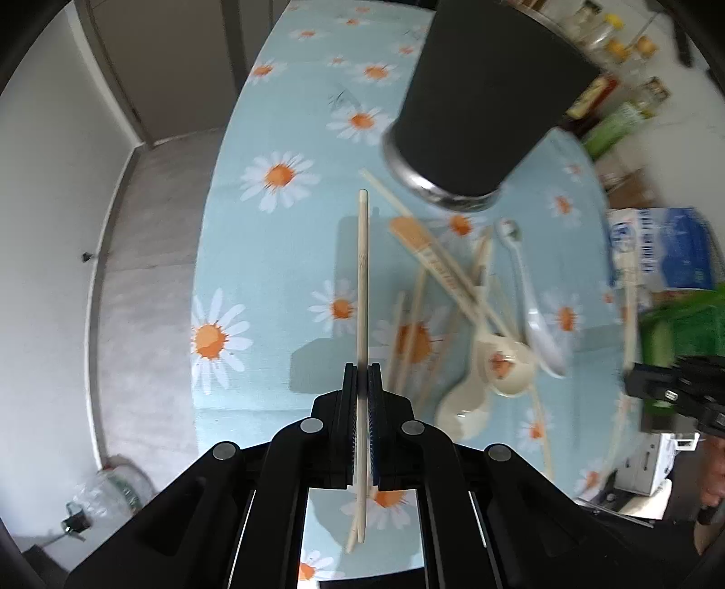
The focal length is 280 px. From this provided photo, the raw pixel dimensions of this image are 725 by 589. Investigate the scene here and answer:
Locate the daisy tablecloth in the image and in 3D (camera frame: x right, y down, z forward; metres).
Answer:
(281, 254), at (-0.056, -0.033, 0.184)

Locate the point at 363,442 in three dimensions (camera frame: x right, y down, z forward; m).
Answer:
(0.000, 0.069, 0.127)

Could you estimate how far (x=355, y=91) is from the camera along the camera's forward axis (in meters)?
0.23

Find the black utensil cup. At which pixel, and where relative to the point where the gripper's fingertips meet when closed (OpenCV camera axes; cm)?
[490,100], offset (7.0, -14.7, -1.7)

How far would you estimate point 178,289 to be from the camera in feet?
3.29

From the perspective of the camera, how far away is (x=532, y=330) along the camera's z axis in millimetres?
194

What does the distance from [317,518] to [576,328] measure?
27.0cm

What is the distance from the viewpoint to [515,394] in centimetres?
16.7

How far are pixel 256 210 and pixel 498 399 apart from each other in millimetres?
229

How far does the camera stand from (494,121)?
126 millimetres

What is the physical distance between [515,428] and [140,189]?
68.74 inches

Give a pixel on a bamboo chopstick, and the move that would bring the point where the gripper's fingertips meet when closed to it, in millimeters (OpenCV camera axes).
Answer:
(363, 272), offset (0, -50, 6)

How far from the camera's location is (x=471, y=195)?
206 millimetres

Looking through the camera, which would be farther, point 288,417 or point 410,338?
point 410,338

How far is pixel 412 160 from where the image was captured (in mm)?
195

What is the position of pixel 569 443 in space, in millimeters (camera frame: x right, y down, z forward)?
(192, 131, 184)

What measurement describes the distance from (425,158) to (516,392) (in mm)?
181

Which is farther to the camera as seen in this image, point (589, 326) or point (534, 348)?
point (589, 326)

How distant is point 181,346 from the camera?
3.147ft
